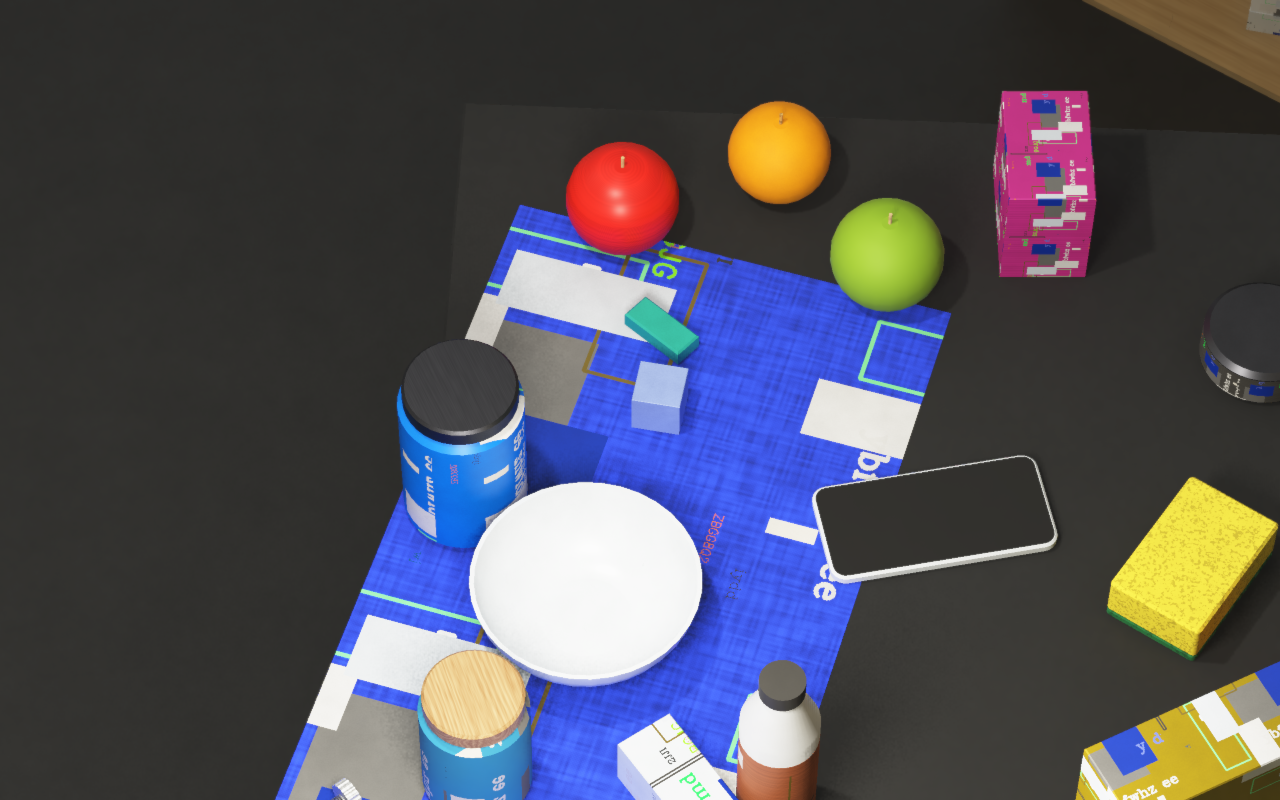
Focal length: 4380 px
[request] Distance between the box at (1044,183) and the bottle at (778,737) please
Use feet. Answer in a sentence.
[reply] Between the box at (1044,183) and the bottle at (778,737), the distance is 1.7 ft.
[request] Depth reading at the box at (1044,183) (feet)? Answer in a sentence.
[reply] From the lens, the box at (1044,183) is about 10.0 ft away.
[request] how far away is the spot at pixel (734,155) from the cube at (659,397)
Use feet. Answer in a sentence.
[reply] Between the cube at (659,397) and the spot at pixel (734,155), the distance is 0.7 ft.
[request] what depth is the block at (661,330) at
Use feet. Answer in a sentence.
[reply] The scene depth at the block at (661,330) is 10.1 ft.
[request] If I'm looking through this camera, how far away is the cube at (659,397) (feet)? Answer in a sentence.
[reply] The scene depth at the cube at (659,397) is 9.9 ft.
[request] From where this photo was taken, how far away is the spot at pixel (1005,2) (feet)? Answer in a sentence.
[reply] The depth of the spot at pixel (1005,2) is 13.8 ft.
